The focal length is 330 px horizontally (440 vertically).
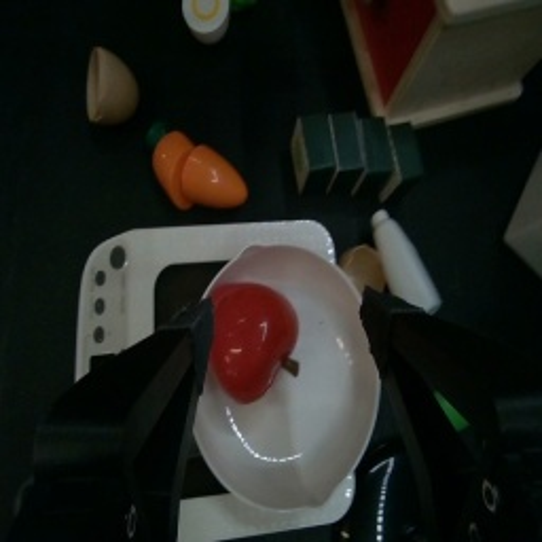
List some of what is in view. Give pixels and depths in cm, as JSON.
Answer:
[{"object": "small white pan", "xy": [288, 456], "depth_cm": 20.7}, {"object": "apple", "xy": [253, 339], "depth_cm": 18.1}]

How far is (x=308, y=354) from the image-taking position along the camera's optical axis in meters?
0.22

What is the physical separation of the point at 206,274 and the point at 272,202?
0.222ft

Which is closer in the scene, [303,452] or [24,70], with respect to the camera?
[303,452]

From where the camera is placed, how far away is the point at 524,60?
266 mm

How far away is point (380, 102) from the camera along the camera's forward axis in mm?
279

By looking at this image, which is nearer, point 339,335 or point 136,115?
point 339,335

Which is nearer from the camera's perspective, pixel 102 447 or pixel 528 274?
pixel 102 447

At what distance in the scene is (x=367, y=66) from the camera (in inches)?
11.23

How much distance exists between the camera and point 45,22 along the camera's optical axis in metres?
0.28

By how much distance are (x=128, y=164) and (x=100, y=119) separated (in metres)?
0.03

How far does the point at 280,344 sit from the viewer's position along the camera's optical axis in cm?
18.6

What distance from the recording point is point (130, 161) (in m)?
0.26

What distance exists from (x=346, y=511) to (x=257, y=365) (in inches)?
3.92

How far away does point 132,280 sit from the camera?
0.23 meters

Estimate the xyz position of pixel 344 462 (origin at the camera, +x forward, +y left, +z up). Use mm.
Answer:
(192, -41, -84)

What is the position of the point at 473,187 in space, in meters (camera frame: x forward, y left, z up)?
(0.289, -0.176, 0.054)

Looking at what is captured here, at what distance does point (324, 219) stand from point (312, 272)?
6.4 centimetres
